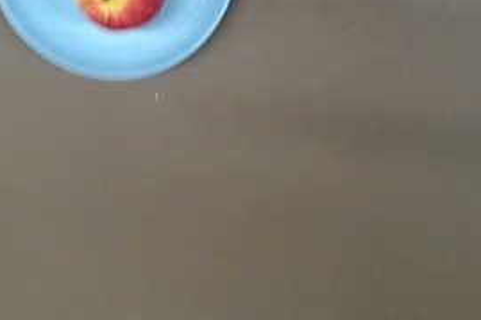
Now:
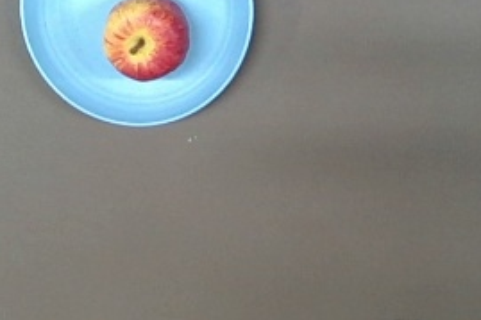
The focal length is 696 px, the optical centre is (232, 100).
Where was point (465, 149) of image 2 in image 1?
[438, 135]
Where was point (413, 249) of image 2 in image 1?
[372, 229]
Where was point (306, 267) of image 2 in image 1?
[262, 236]
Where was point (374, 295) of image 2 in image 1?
[327, 271]
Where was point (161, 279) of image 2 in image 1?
[113, 234]
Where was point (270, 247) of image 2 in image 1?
[228, 213]
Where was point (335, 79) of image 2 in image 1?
[314, 49]
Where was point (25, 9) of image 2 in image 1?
out of view
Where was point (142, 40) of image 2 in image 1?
out of view
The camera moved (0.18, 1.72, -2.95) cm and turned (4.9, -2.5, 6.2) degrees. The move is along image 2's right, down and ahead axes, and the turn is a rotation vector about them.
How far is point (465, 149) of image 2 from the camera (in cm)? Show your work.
Match in image 1: (438, 135)
Lens distortion: small
Without the rotation = (438, 135) rotated by (-4.9, 2.5, -6.2) degrees = (479, 171)
Disparity in y = 171 − 149 = 22 px
Pixels from centre = 171 − 100 = 71 px
Depth = (focal length × move down − pixels from centre × move ahead) ÷ disparity = (696 × 1.72 − 71 × (-2.95)) ÷ 22 = (1197.12 − (-209.45)) ÷ 22 = 1406.57 ÷ 22 = 63.9 cm
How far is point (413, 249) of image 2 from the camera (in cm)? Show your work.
Match in image 1: (372, 229)
Lens distortion: small
Without the rotation = (372, 229) rotated by (-4.9, 2.5, -6.2) degrees = (424, 275)
Disparity in y = 275 − 249 = 26 px
Pixels from centre = 275 − 100 = 175 px
Depth = (focal length × move down − pixels from centre × move ahead) ÷ disparity = (696 × 1.72 − 175 × (-2.95)) ÷ 26 = (1197.12 − (-516.25)) ÷ 26 = 1713.37 ÷ 26 = 65.9 cm
